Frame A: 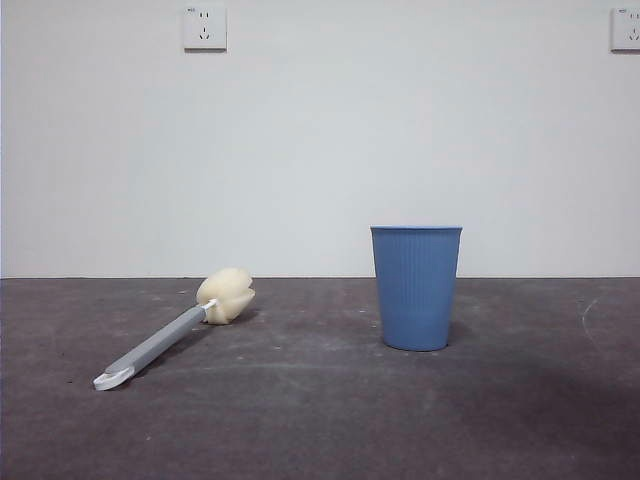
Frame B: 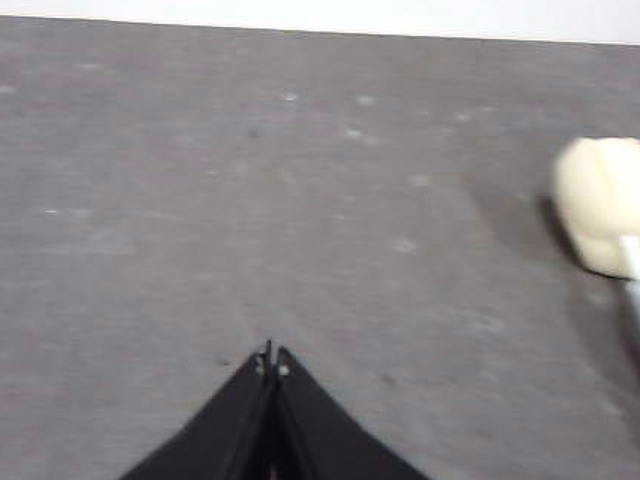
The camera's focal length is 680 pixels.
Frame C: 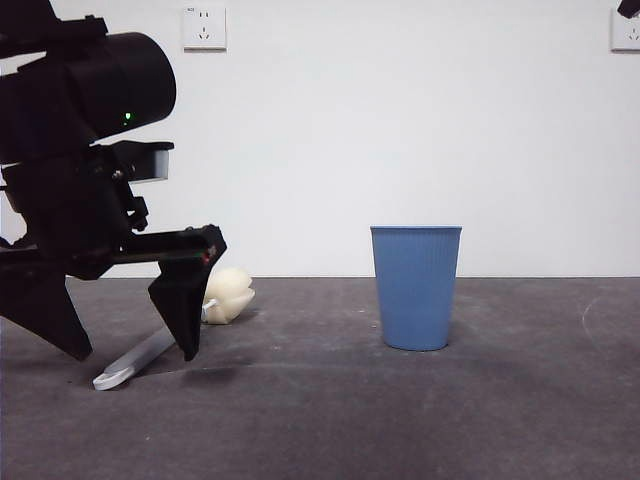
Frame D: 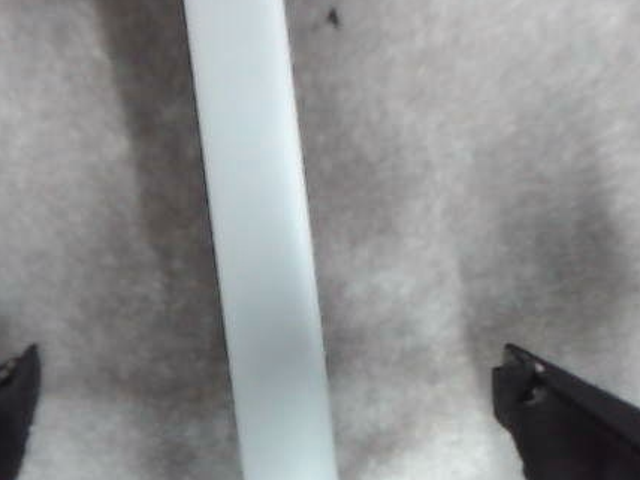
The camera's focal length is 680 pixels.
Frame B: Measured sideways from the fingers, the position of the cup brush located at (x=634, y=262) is 0.185 m right.
